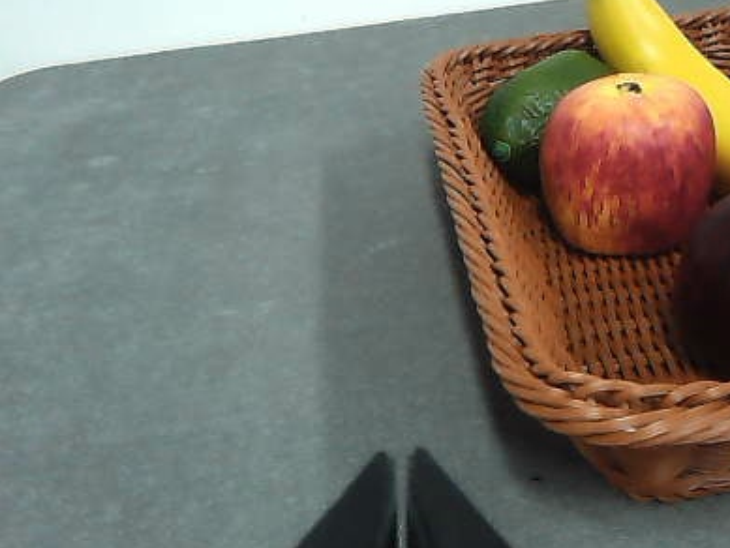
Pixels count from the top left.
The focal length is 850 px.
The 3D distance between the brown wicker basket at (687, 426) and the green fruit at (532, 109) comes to 21 cm.
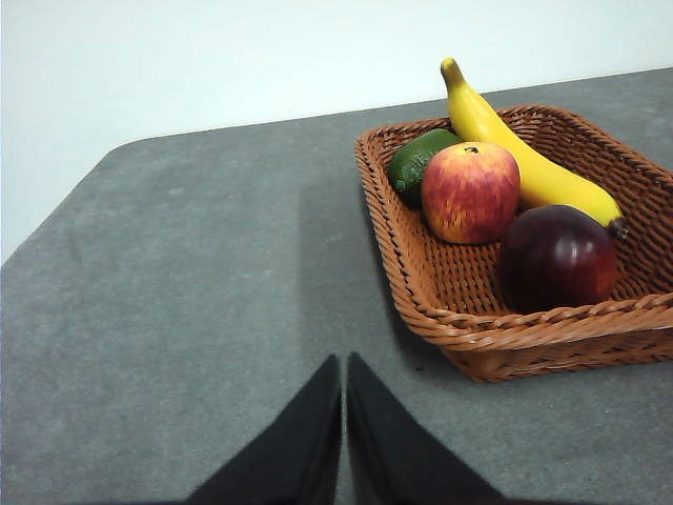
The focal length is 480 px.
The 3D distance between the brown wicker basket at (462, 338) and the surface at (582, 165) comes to 25 cm.
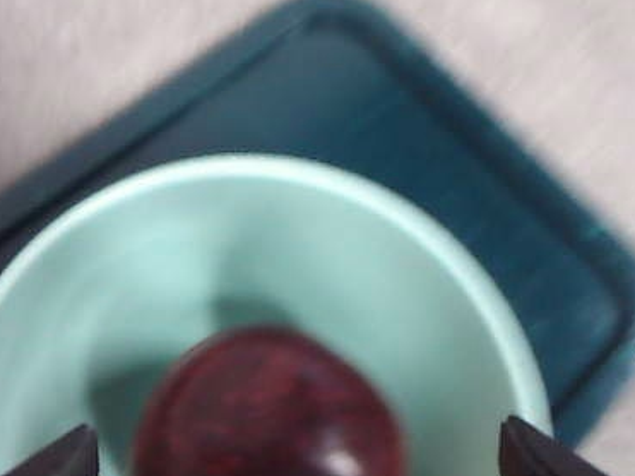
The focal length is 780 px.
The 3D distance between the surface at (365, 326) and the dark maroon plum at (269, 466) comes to 7 cm.
